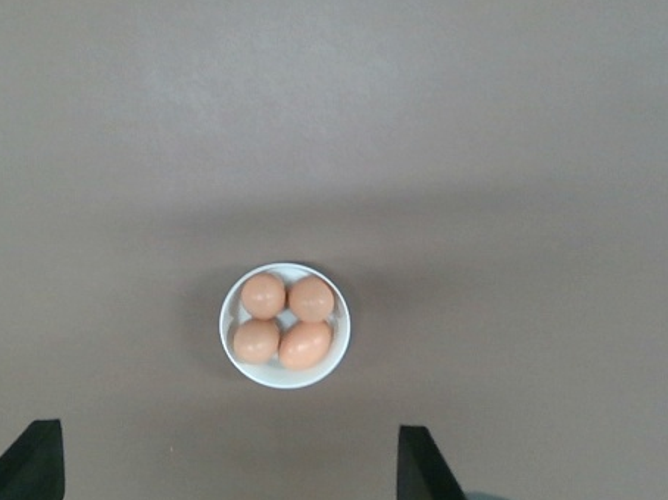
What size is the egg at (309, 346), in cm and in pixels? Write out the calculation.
Real size ≈ 4.6 cm
Opposite edges: (280, 346), (330, 346)
Size in pixels = 330 - 280 = 50 px
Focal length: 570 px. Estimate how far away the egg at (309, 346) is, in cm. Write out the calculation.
Depth = focal length * real size / size in pixels = 570 * 4.6 / 50 = 52.4 cm
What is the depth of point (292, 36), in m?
0.52
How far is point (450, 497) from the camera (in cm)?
11.4
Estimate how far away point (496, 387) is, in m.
0.57
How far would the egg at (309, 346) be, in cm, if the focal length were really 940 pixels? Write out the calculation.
Depth = focal length * real size / size in pixels = 940 * 4.6 / 50 = 86.5 cm
